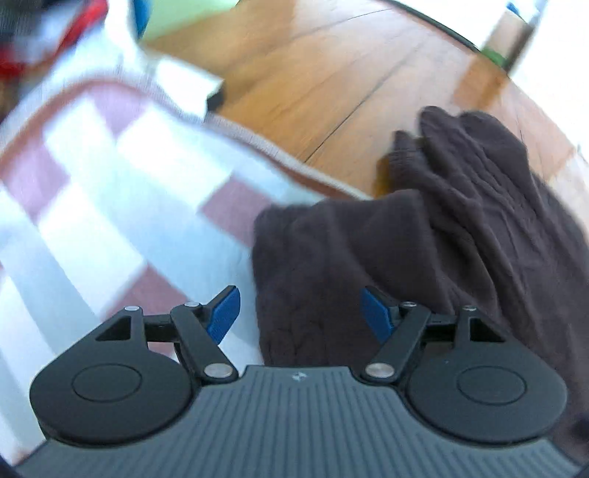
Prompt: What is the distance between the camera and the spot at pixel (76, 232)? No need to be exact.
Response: Roughly 19 cm.

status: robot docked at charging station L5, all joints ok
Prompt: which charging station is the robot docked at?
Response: station L5

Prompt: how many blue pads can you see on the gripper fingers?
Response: two

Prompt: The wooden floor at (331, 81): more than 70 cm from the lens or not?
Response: Nope.

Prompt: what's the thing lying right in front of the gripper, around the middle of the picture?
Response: a dark grey piece of cloth

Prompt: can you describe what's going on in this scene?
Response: a black and grey gripper with its fingers open is facing a crumpled dark cloth. the cloth is partly on a checked mat or fabric in white, pale blue and muted purple, and partly over a brown wooden surface. there are some blurry colourful things in the top left corner.

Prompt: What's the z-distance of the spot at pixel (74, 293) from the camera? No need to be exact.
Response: Roughly 17 cm.

